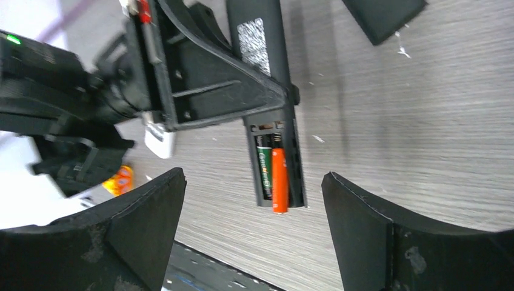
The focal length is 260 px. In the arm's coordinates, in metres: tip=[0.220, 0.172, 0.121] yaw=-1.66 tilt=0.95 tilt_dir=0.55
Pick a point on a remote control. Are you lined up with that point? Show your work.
Remote control: at (254, 36)
Going straight down, the gripper lands at: (284, 165)
Offset right in the image ~ -0.024 m
Offset up in the image ~ 0.083 m
Image right, in the arm's axes = (cos(yaw), sin(yaw)) = (cos(-1.66), sin(-1.66)) = (-0.089, -0.996)
Image up, in the arm's axes = (-sin(yaw), cos(yaw)) = (0.996, -0.089)
Move = offset right * image right + offset up * image up = -0.024 * (-0.089, -0.996) + 0.083 * (0.996, -0.089) = (0.085, 0.017) m
Target = tip + move = (0.220, 0.172) + (0.085, 0.017) = (0.305, 0.189) m
Length of the move = sqrt(0.085**2 + 0.017**2) = 0.087 m
Lined up (within 0.02 m)? 0.087 >= 0.02, so no
